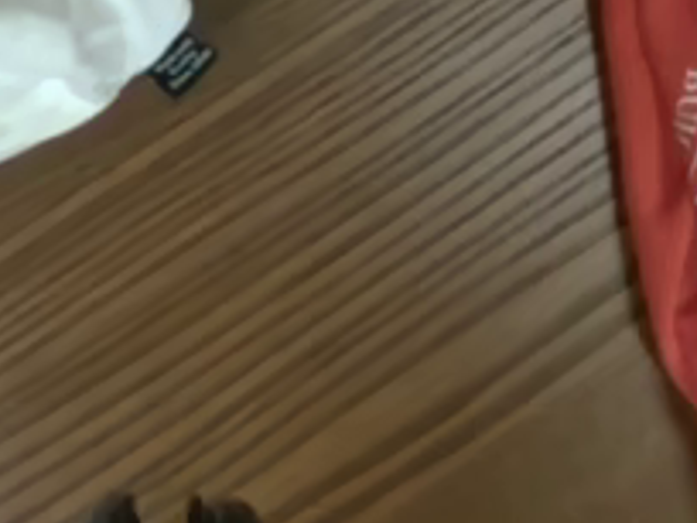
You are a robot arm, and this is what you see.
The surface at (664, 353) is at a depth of 37.2cm.
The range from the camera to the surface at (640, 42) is 31.9cm.
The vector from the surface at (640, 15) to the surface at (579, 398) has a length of 12.5cm.
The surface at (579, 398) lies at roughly 37.2cm from the camera.
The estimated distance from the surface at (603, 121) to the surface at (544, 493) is 12.7cm.
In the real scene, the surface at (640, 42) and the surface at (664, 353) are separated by 10.6cm, point to point.
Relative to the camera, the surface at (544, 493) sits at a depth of 38.3cm.
